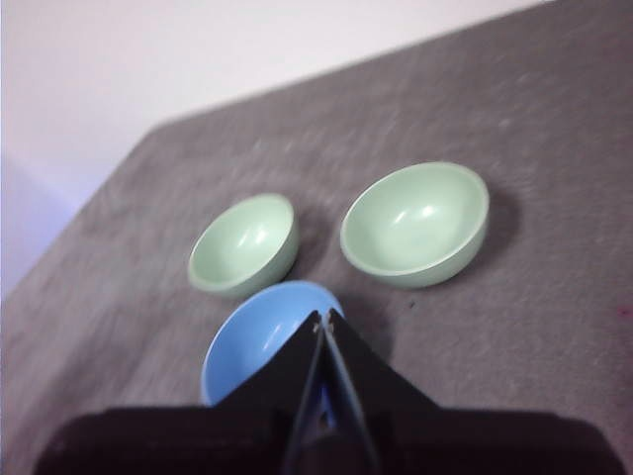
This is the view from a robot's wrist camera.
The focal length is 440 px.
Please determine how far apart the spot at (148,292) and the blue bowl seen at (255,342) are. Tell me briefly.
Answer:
My estimate is 255 mm.
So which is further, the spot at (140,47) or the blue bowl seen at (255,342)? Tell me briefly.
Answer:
My answer is the spot at (140,47).
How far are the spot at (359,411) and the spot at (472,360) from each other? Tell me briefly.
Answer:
About 295 mm apart.
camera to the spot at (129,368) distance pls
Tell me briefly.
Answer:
That's 525 mm.
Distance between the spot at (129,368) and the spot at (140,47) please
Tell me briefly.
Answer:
Close to 674 mm.
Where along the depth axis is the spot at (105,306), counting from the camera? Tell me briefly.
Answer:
Estimated at 639 mm.
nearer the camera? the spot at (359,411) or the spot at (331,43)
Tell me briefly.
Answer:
Should be the spot at (359,411).
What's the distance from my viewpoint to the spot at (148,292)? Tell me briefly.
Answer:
Around 613 mm.
